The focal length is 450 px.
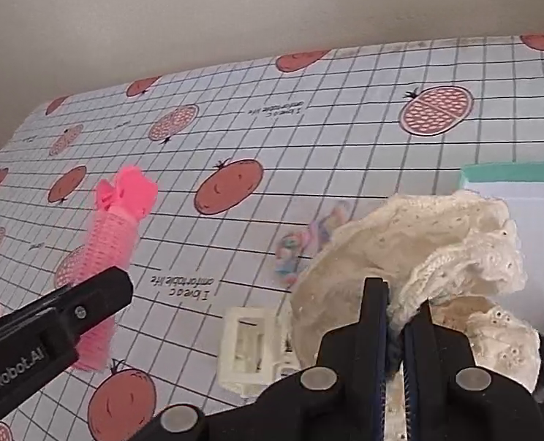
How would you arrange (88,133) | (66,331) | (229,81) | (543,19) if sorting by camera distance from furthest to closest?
(88,133)
(229,81)
(543,19)
(66,331)

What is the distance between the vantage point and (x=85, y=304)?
0.173 metres

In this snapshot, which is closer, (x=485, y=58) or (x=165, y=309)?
(x=165, y=309)

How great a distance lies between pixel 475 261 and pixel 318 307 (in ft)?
0.146

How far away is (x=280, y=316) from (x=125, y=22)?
614mm

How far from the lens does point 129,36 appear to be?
2.335 feet

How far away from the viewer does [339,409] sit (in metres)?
0.077

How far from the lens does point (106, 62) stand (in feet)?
2.586

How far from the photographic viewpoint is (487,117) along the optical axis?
0.332m

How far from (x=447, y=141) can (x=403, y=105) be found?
6.9 centimetres

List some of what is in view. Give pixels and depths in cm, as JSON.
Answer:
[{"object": "cream scrunchie", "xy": [417, 271], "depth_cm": 10.7}]

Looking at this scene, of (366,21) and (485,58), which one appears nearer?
(485,58)

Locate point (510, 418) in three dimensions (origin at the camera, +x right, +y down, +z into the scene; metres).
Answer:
(0.037, 0.034, 0.061)

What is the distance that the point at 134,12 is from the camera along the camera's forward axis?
662mm

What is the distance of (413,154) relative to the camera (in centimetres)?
34.1

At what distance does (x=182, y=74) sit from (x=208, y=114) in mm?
154

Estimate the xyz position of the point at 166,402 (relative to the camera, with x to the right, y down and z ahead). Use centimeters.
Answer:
(-7.9, 12.6, 29.2)

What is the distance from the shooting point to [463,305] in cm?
11.8
